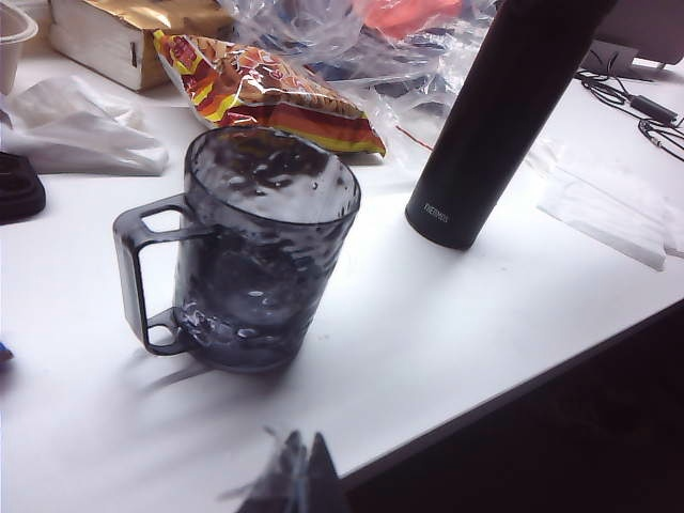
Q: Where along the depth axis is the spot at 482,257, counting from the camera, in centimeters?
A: Roughly 39.7 cm
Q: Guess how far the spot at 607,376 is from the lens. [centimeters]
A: Roughly 120.2 cm
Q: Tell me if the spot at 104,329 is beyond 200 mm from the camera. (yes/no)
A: Yes
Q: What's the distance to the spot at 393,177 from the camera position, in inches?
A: Roughly 17.9 in
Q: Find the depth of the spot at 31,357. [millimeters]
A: Roughly 216 mm
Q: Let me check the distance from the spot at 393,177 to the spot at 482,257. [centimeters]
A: Roughly 11.6 cm
